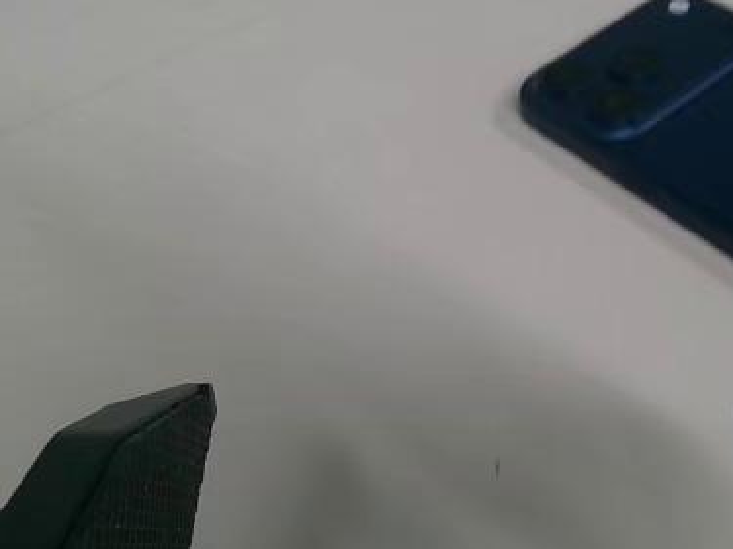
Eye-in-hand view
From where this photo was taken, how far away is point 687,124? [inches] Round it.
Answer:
It's 8 in away.
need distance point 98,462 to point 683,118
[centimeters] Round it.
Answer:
Approximately 19 cm.
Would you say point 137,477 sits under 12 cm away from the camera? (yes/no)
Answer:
Yes.
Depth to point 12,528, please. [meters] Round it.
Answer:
Depth: 0.06 m.
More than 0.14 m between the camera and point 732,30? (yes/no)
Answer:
Yes.
